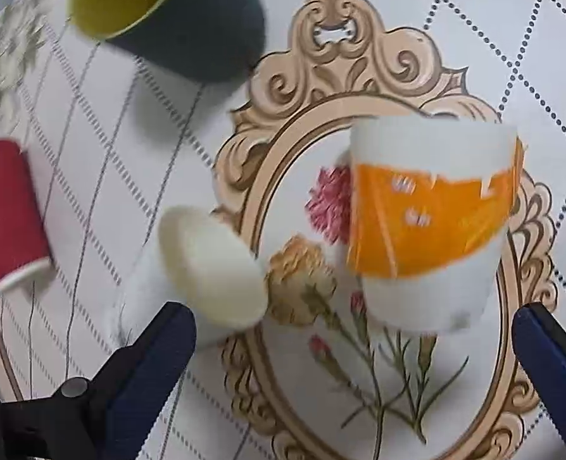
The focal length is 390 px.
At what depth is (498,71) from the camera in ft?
0.64

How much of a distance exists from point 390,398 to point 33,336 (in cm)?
35.0

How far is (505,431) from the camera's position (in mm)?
217

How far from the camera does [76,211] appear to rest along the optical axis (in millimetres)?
294

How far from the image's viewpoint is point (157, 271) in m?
0.19

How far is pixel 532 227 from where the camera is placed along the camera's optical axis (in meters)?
0.20

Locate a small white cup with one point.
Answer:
(197, 274)

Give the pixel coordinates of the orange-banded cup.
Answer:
[432,224]

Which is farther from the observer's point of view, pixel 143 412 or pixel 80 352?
pixel 80 352

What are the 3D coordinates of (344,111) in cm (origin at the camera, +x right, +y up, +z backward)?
(3.6, 7.2, -22.4)

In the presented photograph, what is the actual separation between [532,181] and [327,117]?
13.4cm

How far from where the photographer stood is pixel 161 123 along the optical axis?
0.26 metres

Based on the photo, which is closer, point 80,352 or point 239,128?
point 239,128

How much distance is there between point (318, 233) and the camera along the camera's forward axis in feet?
0.78

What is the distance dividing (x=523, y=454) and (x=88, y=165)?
404 millimetres

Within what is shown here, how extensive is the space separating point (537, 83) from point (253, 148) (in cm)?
18.6

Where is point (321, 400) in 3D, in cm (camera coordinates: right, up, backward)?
(2.3, -11.9, -25.1)

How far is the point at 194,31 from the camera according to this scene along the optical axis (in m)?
0.16

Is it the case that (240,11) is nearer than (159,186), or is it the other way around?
(240,11)
